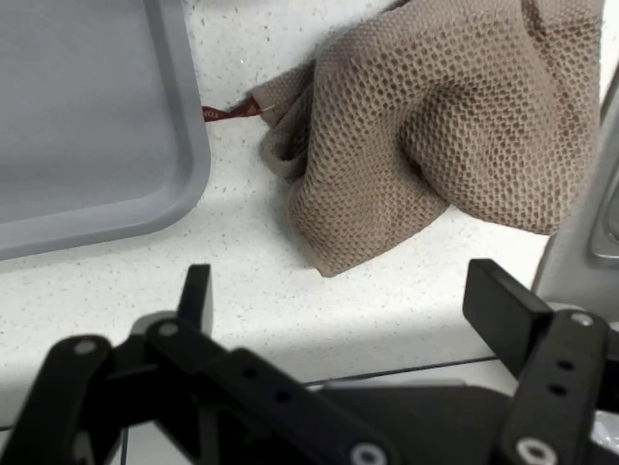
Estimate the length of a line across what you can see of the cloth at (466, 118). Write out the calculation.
Physical size ≈ 20.8 cm
Endpoints: (274, 156), (598, 93)
Apparent size = √((598 − 274)² + (156 − 93)²) = 330 px
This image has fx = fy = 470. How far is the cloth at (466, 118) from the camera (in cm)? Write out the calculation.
Distance = focal length × physical size / apparent size = 470 × 20.8 / 330 = 29.6 cm
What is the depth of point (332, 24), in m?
0.283
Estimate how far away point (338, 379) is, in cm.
48.4
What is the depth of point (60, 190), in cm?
31.7
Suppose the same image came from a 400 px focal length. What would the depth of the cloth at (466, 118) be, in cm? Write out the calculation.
Distance = focal length × physical size / apparent size = 400 × 20.8 / 330 = 25.2 cm
